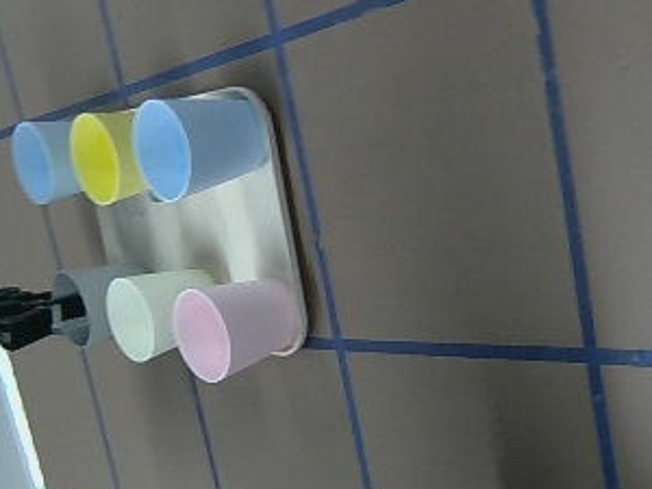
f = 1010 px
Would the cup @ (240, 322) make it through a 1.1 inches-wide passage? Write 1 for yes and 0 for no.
0
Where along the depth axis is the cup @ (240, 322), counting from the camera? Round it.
78 centimetres.
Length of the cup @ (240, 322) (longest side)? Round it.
10 centimetres.
